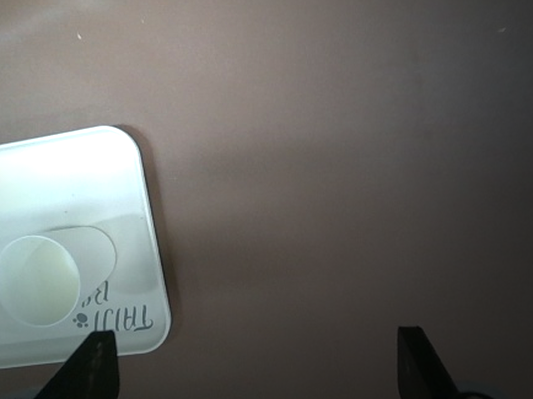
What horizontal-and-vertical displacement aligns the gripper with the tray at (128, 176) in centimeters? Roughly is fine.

left 14 cm / up 2 cm

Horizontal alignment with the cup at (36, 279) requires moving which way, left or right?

left

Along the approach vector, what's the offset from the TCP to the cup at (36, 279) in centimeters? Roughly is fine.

25 cm

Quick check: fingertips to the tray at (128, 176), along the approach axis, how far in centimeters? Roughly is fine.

29 cm

